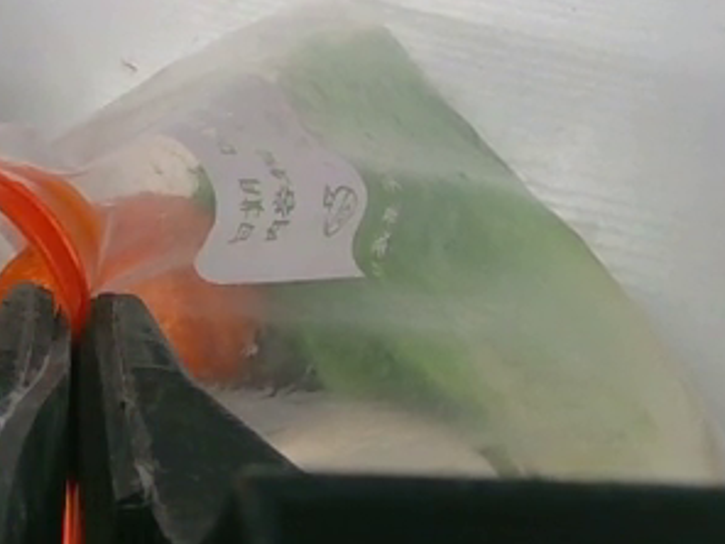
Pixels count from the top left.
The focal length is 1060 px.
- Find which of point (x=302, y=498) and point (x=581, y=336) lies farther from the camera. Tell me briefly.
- Point (x=581, y=336) is further away.
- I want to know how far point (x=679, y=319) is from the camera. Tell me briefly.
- Depth: 0.384 m.
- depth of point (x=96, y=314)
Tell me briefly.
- Roughly 0.126 m from the viewpoint.
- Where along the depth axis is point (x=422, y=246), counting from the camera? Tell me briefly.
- Looks like 0.383 m.
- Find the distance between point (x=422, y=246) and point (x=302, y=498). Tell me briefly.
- Roughly 0.347 m.
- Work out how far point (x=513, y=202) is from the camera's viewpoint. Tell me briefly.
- Its depth is about 0.393 m.
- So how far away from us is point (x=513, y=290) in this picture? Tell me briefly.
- It's about 0.384 m away.
